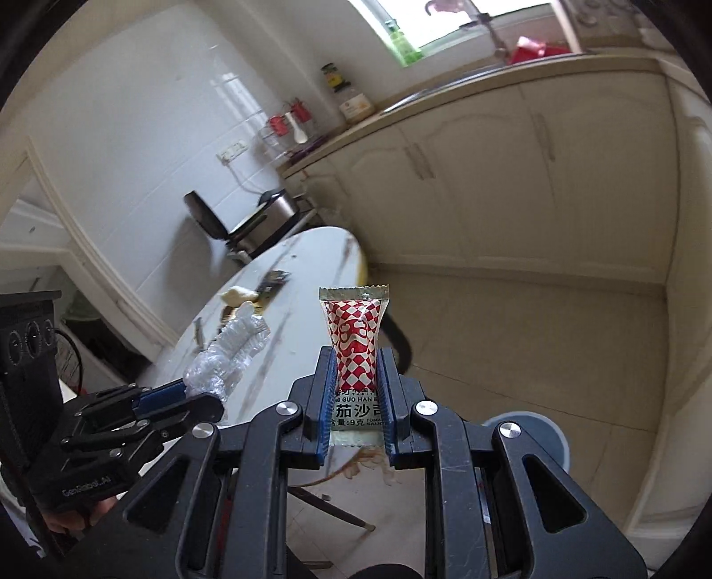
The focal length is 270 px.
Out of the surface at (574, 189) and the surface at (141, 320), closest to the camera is the surface at (574, 189).
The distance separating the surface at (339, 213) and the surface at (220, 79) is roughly 111.2cm.
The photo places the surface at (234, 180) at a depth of 126.0cm.
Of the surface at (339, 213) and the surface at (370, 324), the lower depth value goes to the surface at (370, 324).
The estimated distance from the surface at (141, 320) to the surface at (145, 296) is 11.8cm.
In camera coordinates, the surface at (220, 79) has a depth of 109.8cm.
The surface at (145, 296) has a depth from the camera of 103.9cm.
